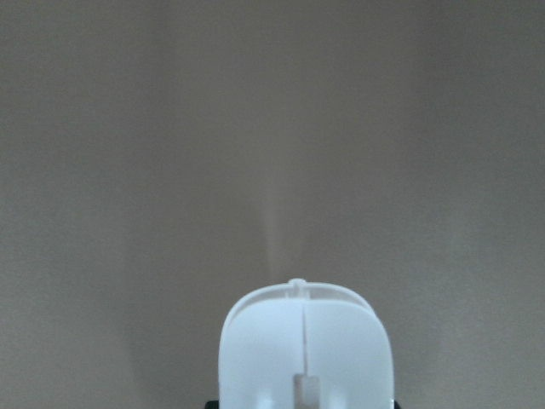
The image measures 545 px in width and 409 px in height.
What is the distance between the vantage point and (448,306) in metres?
0.199

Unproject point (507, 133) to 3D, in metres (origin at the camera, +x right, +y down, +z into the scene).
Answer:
(0.107, -0.033, 0.180)

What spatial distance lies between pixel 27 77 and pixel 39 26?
0.020m

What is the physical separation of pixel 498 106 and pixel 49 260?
21.2 cm

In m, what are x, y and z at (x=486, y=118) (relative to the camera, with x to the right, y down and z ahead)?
(0.096, -0.039, 0.177)

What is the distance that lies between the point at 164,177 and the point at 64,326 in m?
0.086

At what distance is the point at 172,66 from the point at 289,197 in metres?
0.074

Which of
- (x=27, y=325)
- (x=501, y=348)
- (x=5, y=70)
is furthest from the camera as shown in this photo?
(x=501, y=348)

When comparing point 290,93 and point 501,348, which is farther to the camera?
point 501,348

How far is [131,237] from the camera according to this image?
0.176 metres

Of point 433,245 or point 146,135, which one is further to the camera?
point 433,245

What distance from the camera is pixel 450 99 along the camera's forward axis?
6.84 inches

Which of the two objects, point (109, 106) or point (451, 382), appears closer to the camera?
point (109, 106)

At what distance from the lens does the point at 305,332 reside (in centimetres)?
13.5

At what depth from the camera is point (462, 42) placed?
168mm

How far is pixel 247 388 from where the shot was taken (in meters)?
0.136

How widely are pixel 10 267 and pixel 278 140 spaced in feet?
0.430

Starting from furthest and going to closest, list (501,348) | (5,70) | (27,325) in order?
(501,348) > (27,325) > (5,70)

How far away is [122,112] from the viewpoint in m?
0.163

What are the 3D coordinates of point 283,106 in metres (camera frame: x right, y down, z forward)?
(0.005, -0.043, 0.169)

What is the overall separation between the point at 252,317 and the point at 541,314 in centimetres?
16.1

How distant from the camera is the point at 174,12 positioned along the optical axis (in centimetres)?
15.5

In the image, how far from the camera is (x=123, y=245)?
0.580 feet
